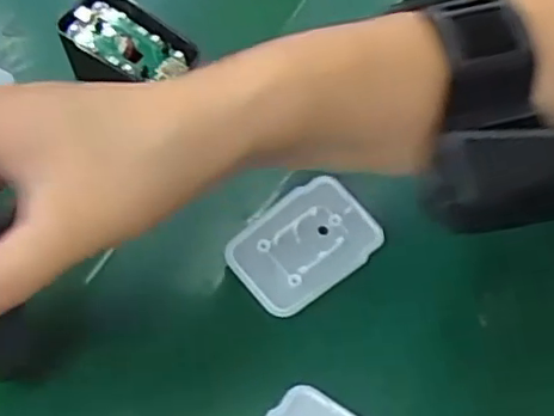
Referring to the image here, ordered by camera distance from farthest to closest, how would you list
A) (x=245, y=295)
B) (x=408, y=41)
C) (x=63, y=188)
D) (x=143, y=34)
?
(x=143, y=34)
(x=245, y=295)
(x=408, y=41)
(x=63, y=188)

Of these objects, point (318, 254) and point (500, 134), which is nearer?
point (500, 134)

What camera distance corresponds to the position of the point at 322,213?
338 millimetres

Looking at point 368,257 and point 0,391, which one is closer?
point 0,391

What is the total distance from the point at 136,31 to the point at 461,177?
8.34 inches

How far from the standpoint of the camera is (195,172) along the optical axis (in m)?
0.23

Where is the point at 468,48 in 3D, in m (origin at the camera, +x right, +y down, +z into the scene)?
(0.068, -0.057, 0.260)

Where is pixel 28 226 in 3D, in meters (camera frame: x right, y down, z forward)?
(-0.079, 0.006, 0.231)

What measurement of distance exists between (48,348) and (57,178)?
0.09m

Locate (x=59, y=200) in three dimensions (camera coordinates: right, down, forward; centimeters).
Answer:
(-6.8, -0.2, 22.6)

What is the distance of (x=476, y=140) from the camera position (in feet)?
0.83

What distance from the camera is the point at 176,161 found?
0.749ft

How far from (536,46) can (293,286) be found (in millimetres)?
138

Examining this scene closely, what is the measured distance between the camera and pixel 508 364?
313 mm

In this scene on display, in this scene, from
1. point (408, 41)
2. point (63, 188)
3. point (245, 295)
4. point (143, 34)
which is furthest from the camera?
point (143, 34)

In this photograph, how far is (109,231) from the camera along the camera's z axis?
232 mm

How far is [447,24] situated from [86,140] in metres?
0.13

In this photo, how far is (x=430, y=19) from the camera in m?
0.27

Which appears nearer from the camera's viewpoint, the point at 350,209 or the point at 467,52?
the point at 467,52

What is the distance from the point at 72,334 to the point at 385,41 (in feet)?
0.56

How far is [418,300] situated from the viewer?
325mm

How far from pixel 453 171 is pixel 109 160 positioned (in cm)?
11.6

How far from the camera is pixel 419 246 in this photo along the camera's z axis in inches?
13.27
